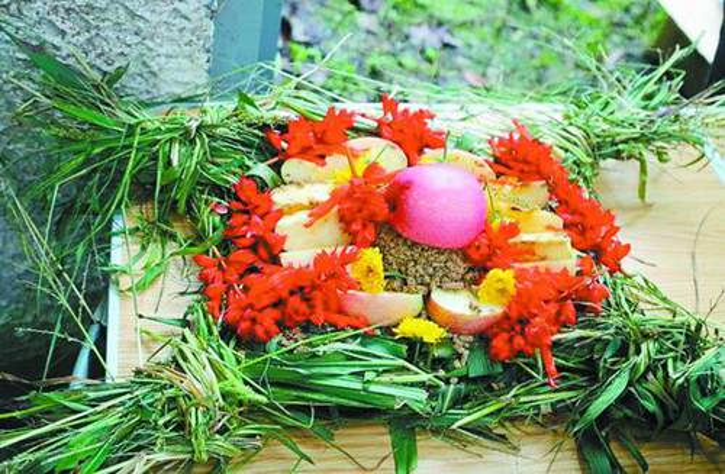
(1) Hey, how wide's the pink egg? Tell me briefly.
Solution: Probably around 2.3 inches.
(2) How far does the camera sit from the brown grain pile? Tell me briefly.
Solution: Somewhere near 37.7 inches.
